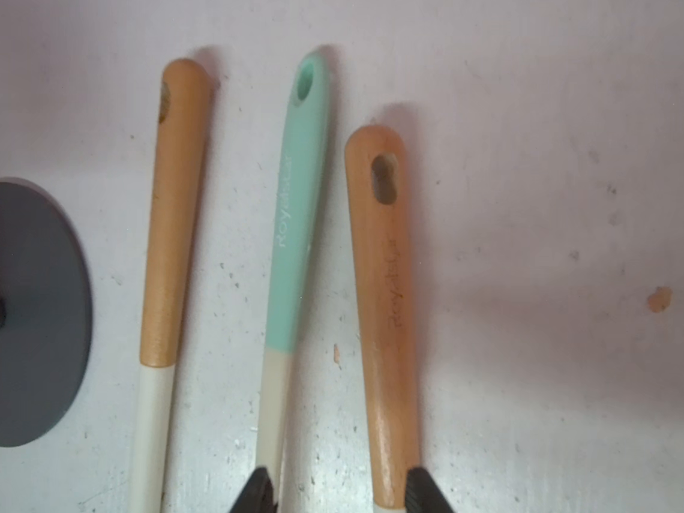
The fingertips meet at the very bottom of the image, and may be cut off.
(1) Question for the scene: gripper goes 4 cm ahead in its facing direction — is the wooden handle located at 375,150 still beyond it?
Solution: Yes
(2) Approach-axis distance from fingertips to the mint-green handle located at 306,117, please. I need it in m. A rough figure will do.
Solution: 0.10 m
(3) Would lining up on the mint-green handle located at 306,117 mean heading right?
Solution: No
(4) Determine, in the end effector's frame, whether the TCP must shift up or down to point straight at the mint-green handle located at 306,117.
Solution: Up
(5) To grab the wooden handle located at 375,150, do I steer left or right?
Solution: Right
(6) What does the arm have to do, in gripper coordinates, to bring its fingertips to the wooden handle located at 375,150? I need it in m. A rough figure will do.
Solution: Right by 0.01 m, up by 0.06 m, forward by 0.08 m
